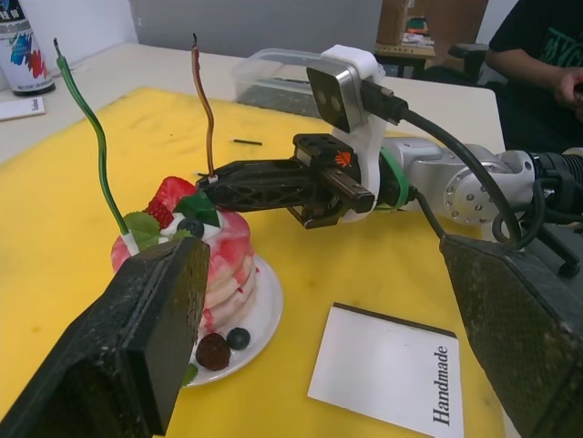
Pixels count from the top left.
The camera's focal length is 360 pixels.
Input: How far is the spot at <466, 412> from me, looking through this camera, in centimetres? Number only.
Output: 20.4
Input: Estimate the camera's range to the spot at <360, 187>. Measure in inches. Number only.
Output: 8.5
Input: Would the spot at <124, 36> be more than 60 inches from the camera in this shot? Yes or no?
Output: no
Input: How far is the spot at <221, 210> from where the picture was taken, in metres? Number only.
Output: 0.217
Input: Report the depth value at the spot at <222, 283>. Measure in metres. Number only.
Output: 0.212
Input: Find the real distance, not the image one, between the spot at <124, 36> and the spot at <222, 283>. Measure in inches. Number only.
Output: 35.3
